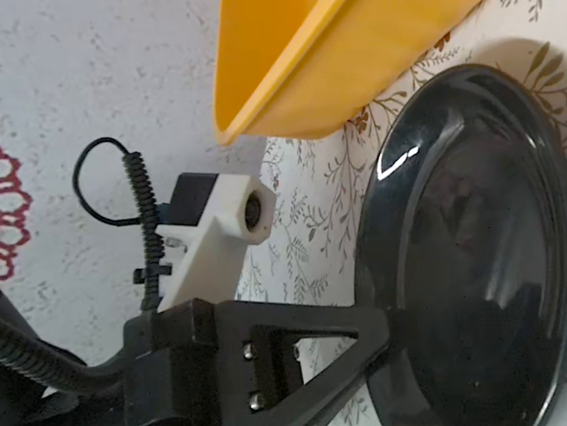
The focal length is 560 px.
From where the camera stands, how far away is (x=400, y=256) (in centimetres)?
26.5

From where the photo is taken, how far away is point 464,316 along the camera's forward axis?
217 mm

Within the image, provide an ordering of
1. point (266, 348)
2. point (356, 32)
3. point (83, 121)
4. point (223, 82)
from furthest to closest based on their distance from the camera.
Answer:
point (83, 121)
point (223, 82)
point (266, 348)
point (356, 32)

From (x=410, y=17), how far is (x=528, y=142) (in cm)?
7.7

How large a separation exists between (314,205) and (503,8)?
0.213 metres

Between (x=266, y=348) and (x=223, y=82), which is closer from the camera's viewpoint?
(x=266, y=348)

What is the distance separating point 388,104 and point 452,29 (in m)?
0.072

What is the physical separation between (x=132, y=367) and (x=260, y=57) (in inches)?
8.23

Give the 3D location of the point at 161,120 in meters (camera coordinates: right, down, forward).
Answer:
(-0.104, -0.083, 0.585)

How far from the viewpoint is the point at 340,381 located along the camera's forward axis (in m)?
0.259

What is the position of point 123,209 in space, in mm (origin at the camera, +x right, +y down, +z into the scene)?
(-137, -6, 604)

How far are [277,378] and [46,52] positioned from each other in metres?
0.379

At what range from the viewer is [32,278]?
0.607 m

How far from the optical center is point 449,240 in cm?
23.0

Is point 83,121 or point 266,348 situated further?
point 83,121

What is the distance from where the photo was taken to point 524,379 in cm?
17.8

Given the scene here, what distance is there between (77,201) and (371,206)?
0.383 metres

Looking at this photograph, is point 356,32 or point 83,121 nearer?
point 356,32

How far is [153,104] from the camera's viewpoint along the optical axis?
1.899 ft

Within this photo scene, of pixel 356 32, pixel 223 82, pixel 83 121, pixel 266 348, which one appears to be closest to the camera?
pixel 356 32

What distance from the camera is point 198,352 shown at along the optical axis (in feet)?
0.888

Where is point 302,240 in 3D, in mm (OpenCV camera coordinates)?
(17, 18, 420)

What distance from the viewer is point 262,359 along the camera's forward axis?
0.276m
